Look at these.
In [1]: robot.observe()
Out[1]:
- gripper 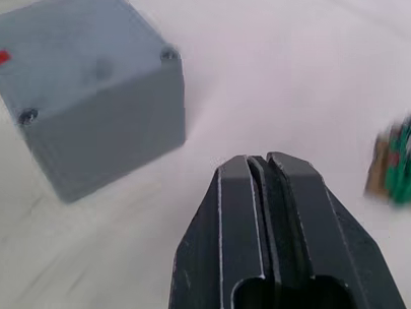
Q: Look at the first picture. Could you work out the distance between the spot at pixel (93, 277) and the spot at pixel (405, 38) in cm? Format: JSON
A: {"value_cm": 24.8}
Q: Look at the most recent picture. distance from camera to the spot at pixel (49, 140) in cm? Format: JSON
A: {"value_cm": 15.4}
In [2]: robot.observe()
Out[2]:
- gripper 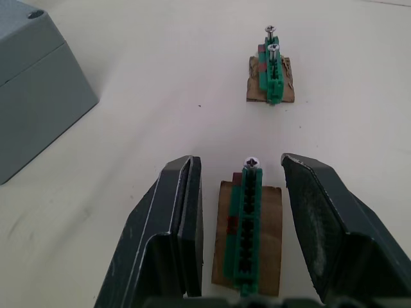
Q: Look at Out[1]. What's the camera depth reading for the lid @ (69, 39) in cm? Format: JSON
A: {"value_cm": 17.5}
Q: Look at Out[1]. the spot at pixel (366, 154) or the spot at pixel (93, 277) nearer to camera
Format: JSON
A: {"value": "spot at pixel (93, 277)"}
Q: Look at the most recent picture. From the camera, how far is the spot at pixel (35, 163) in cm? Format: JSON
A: {"value_cm": 12.9}
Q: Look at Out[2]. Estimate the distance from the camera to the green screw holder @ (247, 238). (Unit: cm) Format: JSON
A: {"value_cm": 8.7}
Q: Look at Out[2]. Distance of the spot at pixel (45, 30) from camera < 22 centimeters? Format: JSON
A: {"value": true}
